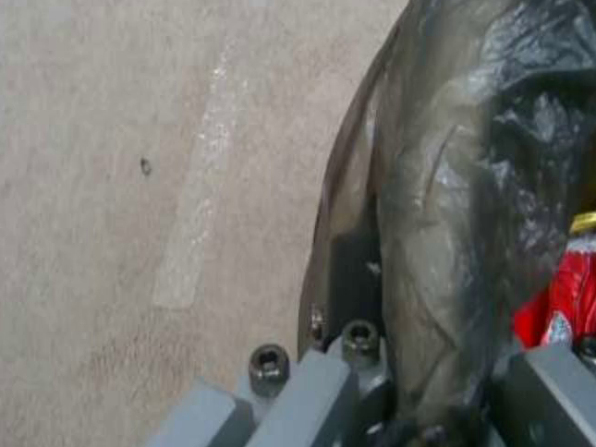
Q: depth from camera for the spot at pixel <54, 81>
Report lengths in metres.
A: 0.611 m.
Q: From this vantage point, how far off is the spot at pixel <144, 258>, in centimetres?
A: 49.4 cm.
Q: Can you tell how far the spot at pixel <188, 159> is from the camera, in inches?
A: 20.4 in.
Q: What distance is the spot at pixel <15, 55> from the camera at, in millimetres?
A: 649 mm.
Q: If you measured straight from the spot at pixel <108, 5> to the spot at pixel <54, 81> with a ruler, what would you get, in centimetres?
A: 10.4 cm.
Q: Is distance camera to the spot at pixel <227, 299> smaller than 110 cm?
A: Yes.
